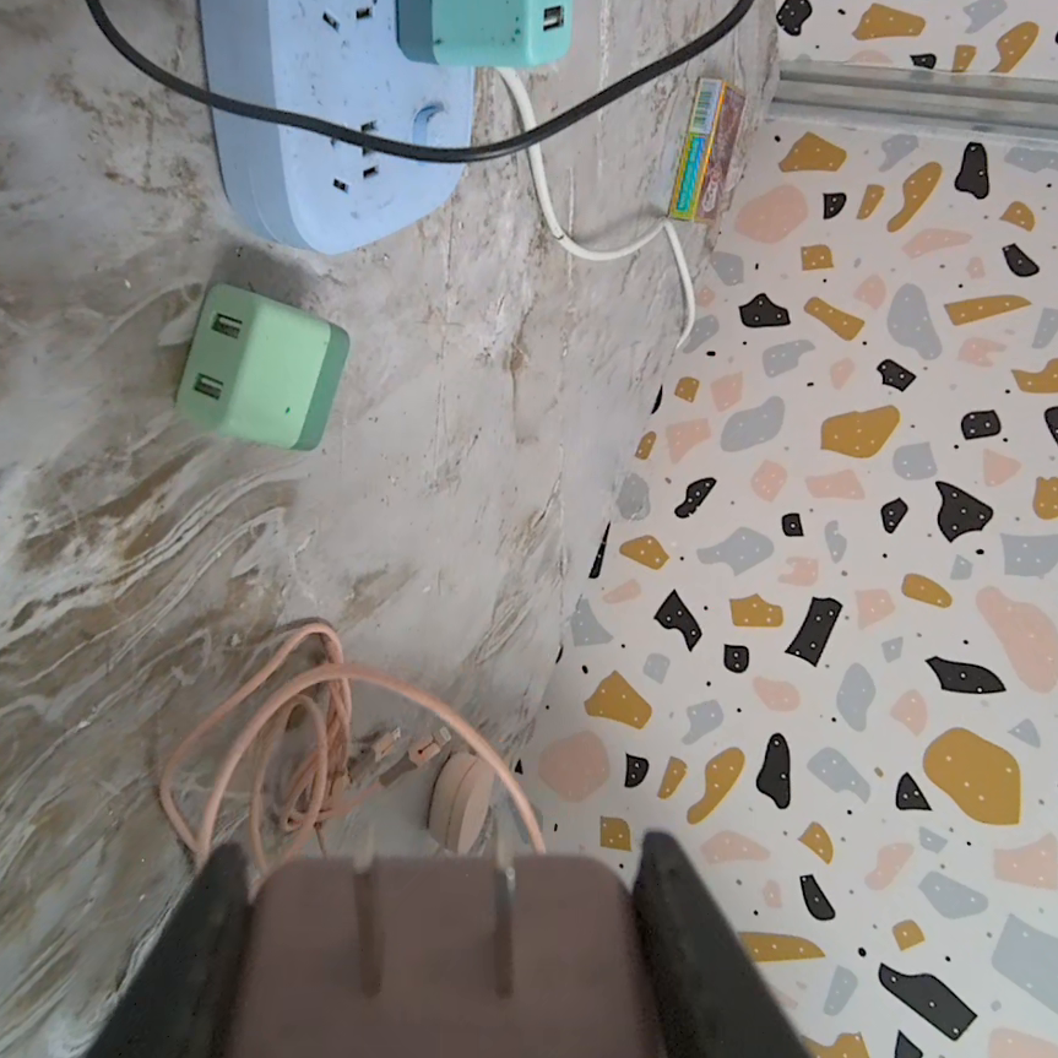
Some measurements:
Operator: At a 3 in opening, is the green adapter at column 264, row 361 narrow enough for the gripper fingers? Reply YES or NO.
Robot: YES.
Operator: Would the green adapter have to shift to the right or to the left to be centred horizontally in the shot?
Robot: Right.
